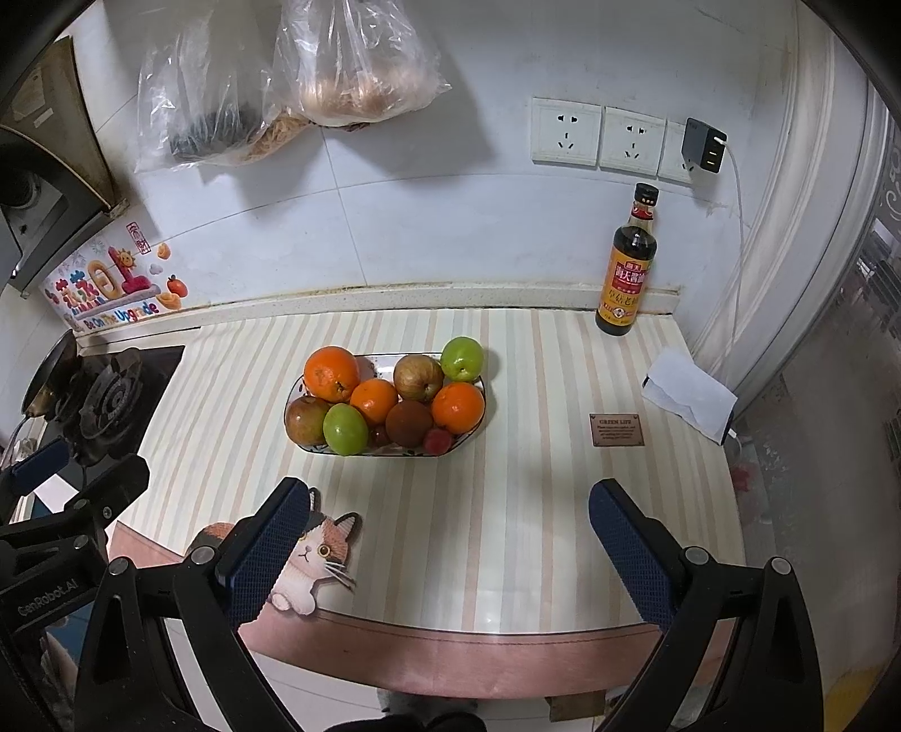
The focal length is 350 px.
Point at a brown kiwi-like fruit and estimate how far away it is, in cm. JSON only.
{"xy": [408, 423], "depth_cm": 39.3}
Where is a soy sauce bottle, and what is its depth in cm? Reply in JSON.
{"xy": [633, 250], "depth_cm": 38.8}
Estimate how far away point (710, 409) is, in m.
0.39
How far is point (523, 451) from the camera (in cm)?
41.6
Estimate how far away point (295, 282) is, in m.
0.56
